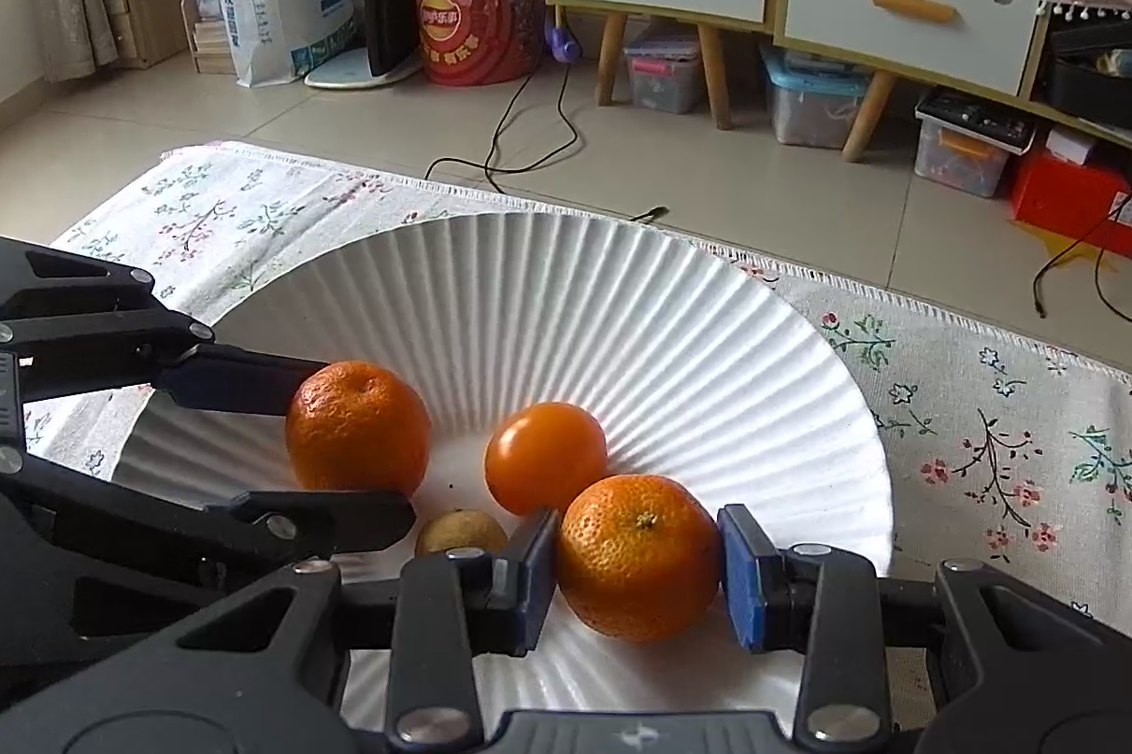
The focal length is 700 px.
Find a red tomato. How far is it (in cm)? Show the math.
Pixel: (546, 452)
Edges: (495, 500), (592, 416)
Apparent span = √((592 − 495)² + (500 − 416)²) = 128 px
True span ≈ 3.4 cm
Depth = focal length × true span ÷ apparent span = 700 × 3.4 ÷ 128 = 18.6 cm
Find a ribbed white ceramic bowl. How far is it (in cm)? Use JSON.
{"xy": [707, 380], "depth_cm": 20.4}
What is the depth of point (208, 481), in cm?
16.9
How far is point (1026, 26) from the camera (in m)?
0.761
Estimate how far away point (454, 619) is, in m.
0.076
